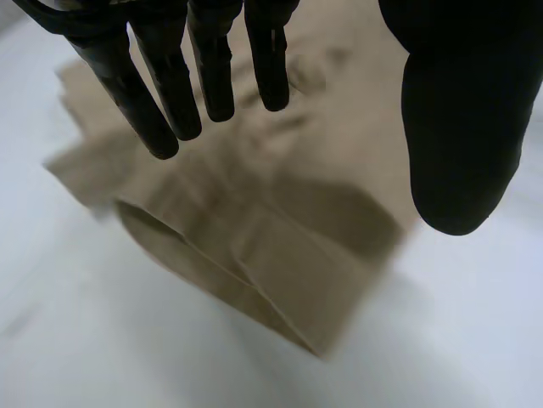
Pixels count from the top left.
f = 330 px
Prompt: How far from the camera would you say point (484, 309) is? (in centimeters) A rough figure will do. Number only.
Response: 16

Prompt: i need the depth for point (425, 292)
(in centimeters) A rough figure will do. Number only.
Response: 17

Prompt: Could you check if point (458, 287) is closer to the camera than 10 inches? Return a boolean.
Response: true

